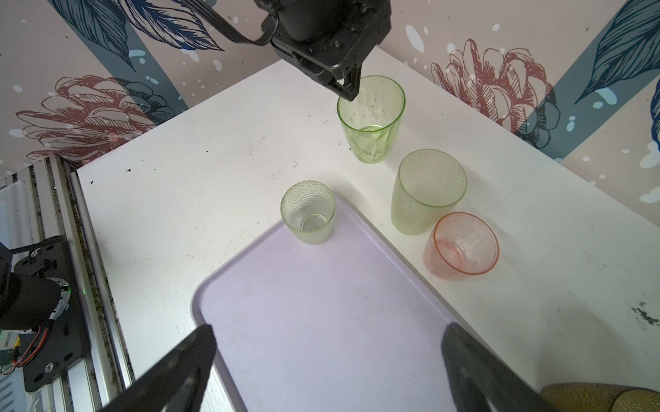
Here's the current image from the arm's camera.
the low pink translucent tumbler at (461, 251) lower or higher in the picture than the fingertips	higher
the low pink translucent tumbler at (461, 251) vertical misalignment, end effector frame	down 123 mm
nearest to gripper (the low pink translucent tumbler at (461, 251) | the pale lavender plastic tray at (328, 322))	pale lavender plastic tray
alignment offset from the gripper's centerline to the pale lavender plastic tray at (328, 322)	right 2 mm, then down 190 mm
